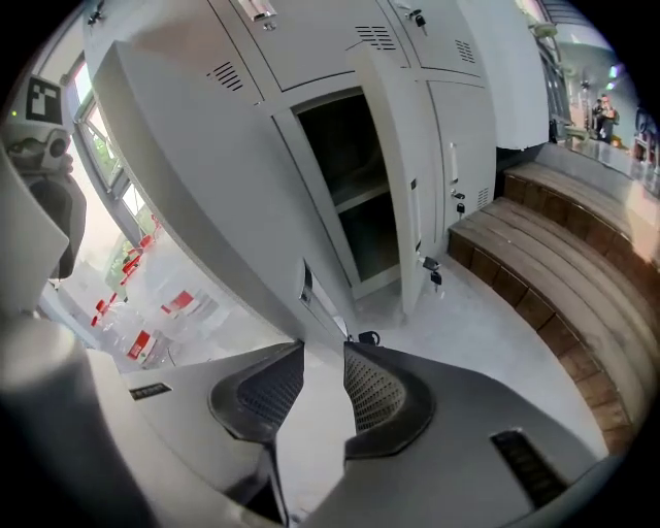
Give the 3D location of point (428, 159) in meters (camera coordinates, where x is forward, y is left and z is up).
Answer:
(0.275, -0.220, 0.233)

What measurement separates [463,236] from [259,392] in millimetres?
524

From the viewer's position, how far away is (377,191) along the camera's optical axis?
351mm

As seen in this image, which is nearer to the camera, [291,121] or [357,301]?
[291,121]

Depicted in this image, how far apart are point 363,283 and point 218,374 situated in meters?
0.41

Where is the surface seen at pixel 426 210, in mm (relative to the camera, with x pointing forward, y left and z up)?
(351, -247, 135)

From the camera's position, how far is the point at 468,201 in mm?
366

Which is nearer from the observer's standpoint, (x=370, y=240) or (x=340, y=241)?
(x=340, y=241)

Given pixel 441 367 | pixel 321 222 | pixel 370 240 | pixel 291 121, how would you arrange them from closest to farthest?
pixel 441 367, pixel 291 121, pixel 321 222, pixel 370 240

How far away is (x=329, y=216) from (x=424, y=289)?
1.106ft

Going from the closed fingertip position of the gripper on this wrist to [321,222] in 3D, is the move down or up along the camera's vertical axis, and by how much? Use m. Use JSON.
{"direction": "up", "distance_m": 0.138}

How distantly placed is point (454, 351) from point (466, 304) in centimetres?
13.4

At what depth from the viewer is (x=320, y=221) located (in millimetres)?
311

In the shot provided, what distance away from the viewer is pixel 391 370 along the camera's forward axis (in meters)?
0.06

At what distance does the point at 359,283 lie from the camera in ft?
1.43

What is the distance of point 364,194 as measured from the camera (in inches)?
13.82

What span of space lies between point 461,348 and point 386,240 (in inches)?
14.95

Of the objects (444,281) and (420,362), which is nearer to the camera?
(420,362)

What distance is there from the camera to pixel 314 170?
25.1cm

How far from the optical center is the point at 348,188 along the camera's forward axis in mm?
413

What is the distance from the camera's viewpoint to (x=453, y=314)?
1.064 feet

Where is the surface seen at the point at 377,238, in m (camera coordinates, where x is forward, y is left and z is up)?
(0.530, -0.169, 0.088)

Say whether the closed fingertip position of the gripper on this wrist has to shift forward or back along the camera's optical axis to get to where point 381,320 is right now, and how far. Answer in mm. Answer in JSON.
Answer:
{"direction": "forward", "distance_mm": 290}

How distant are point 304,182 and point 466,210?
493 millimetres

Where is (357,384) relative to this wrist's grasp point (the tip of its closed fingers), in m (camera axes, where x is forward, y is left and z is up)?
(-0.019, -0.025, -0.027)

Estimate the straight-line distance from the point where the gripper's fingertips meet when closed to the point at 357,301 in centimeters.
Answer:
37.9

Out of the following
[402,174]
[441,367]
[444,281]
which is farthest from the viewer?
[444,281]
